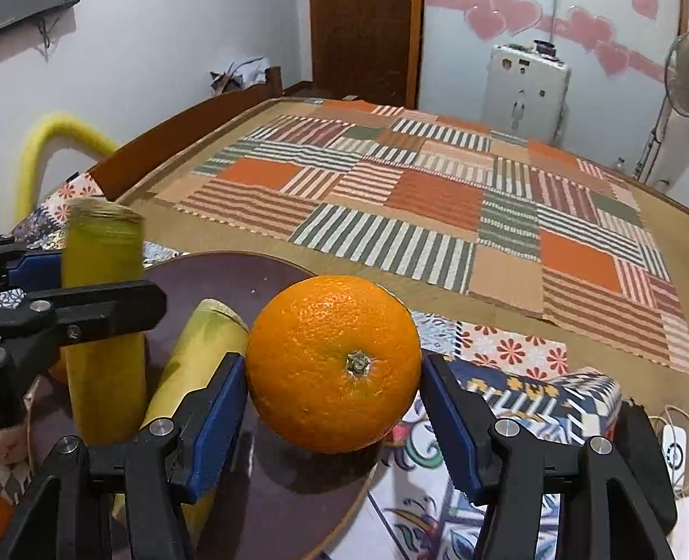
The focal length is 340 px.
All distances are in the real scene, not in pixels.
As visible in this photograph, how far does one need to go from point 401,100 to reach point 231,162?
6.516 ft

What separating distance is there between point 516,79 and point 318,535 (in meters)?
1.620

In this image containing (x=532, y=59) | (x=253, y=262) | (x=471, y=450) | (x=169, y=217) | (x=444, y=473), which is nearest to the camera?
(x=471, y=450)

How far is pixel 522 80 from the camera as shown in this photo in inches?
44.95

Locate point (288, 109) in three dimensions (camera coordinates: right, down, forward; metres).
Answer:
(-0.187, -0.581, 1.047)

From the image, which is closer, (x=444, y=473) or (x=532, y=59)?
(x=444, y=473)

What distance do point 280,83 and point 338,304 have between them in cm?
130.9

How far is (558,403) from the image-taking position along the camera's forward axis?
158 millimetres

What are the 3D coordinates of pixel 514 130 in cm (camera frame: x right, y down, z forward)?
(78.8, -68.3, 132.3)

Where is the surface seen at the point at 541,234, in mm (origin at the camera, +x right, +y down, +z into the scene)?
(382, -86, 576)

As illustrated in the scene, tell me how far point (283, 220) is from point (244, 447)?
0.490 m

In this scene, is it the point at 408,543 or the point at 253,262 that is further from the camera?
the point at 253,262

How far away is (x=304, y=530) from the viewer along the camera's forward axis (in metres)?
0.103

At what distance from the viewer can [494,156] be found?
2.683 feet

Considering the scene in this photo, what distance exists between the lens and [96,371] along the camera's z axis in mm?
99

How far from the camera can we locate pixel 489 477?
0.062 metres

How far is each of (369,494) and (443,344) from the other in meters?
0.299

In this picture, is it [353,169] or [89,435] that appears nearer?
[89,435]

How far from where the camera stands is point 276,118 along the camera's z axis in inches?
38.89

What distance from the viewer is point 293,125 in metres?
0.933

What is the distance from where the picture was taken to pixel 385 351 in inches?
4.02

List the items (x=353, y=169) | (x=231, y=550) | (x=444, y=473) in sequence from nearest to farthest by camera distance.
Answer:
(x=231, y=550) < (x=444, y=473) < (x=353, y=169)

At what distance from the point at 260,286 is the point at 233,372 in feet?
0.341
